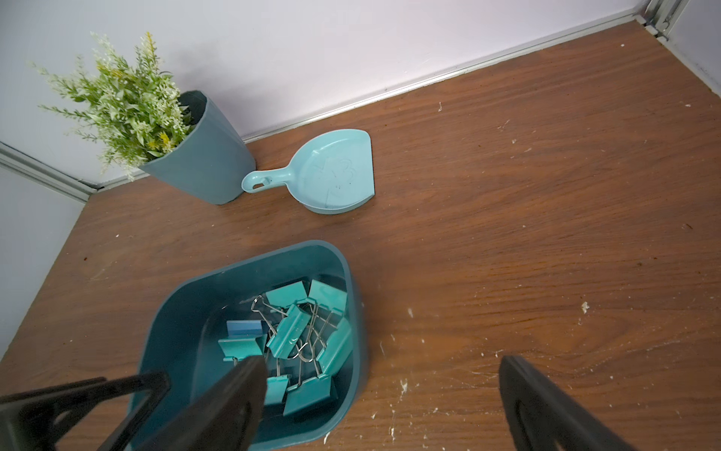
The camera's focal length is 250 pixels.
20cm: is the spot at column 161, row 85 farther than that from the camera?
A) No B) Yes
B) Yes
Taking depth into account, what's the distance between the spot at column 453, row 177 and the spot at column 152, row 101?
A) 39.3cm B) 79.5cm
A) 39.3cm
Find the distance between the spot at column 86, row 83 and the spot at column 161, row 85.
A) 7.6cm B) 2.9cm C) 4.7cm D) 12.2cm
A) 7.6cm
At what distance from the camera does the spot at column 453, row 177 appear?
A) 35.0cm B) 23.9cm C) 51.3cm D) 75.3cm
A) 35.0cm
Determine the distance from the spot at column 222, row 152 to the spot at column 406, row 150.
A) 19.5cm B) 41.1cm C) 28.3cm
C) 28.3cm
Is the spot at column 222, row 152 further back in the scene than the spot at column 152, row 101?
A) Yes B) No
A) Yes
